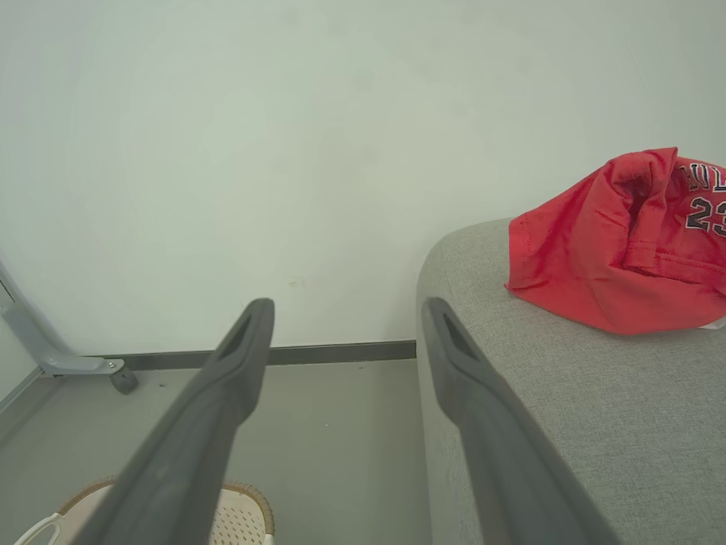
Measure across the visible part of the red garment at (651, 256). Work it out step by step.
Actual span ≈ 13.9 cm
Edges: (623, 333), (687, 159)
Apparent span = √((687 - 623)² + (333 - 159)²) = 185 px
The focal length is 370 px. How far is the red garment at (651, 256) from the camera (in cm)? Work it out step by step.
Distance = focal length · actual span / apparent span = 370 · 13.9 / 185 = 27.8 cm
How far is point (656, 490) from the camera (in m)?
0.217
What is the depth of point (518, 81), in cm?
50.9
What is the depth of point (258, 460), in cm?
65.1
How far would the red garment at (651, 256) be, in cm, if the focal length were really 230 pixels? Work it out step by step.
Distance = focal length · actual span / apparent span = 230 · 13.9 / 185 = 17.3 cm
